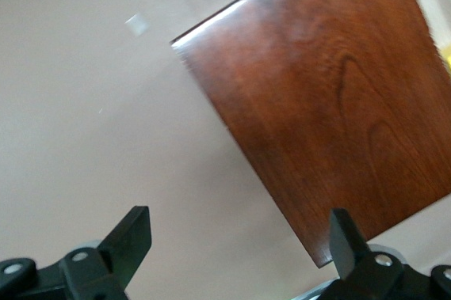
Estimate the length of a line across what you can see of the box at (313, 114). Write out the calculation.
Actual span ≈ 25.0 cm
Edge pixels: (246, 158), (432, 40)
Span in pixels = √((432 - 246)² + (158 - 40)²) = 220 px
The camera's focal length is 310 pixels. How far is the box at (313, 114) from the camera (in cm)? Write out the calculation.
Distance from the camera = focal length · actual span / span in pixels = 310 · 25.0 / 220 = 35.2 cm
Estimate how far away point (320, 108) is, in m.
0.35
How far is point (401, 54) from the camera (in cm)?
34.6
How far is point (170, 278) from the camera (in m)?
0.62
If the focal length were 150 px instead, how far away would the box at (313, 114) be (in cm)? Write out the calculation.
Distance from the camera = focal length · actual span / span in pixels = 150 · 25.0 / 220 = 17.0 cm
